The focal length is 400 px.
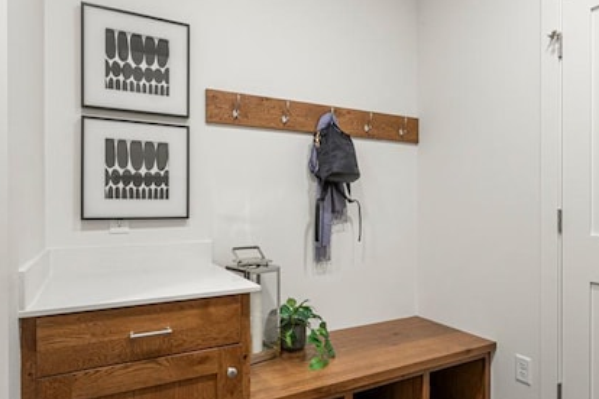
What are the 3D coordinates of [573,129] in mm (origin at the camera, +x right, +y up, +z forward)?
(1117, 280, 1590)

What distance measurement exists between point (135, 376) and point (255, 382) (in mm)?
516

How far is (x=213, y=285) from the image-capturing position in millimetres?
1330

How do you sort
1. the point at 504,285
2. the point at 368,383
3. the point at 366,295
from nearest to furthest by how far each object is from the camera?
1. the point at 368,383
2. the point at 504,285
3. the point at 366,295

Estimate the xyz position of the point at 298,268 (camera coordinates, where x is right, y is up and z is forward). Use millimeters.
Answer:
(1, -362, 2040)

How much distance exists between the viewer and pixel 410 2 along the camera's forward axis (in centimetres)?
246

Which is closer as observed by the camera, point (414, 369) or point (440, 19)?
point (414, 369)

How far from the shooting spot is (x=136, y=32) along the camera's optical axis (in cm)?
171

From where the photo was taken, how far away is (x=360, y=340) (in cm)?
196

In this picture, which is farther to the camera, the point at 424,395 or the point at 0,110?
the point at 424,395

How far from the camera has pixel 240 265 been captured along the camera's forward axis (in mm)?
1748

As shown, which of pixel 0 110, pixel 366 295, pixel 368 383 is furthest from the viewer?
pixel 366 295

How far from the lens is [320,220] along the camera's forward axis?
2.04 meters

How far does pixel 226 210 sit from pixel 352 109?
897 mm

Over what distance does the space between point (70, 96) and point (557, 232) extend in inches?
80.5

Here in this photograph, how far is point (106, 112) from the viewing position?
1670 mm

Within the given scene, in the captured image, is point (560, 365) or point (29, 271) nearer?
point (29, 271)

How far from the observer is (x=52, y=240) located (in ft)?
5.15

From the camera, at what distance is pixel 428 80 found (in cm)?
236

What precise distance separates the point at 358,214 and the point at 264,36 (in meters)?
1.03

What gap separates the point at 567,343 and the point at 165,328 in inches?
62.3

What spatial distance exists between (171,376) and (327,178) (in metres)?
1.17

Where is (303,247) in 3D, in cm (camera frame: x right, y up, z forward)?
(2, -26, 206)
